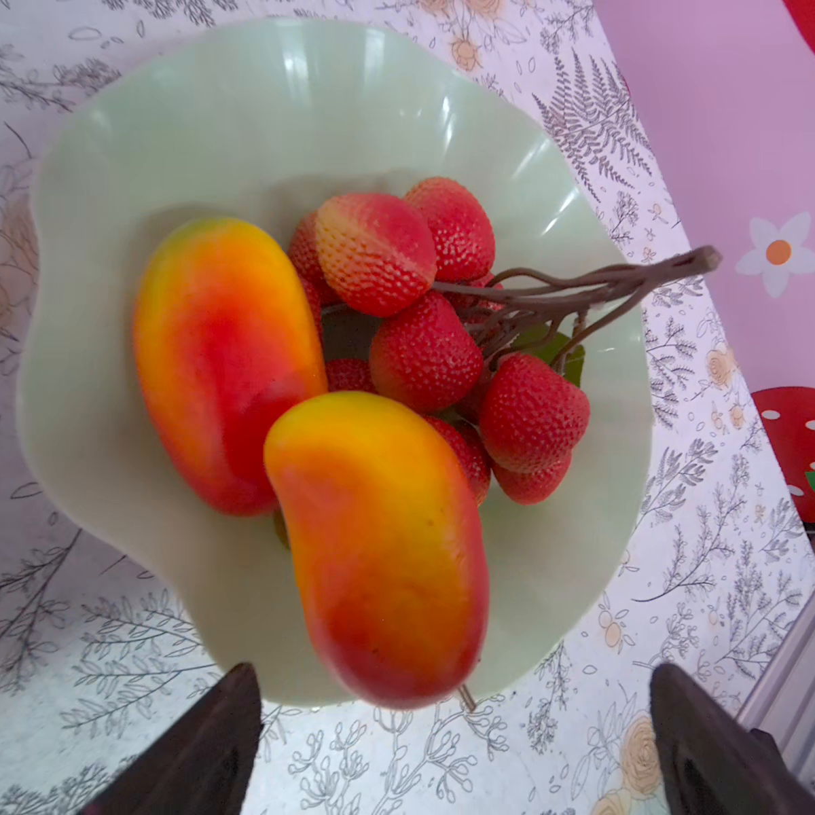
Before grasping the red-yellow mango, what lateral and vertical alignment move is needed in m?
0.016 meters to the left, 0.018 meters up
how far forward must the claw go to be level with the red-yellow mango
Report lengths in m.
About 0.019 meters
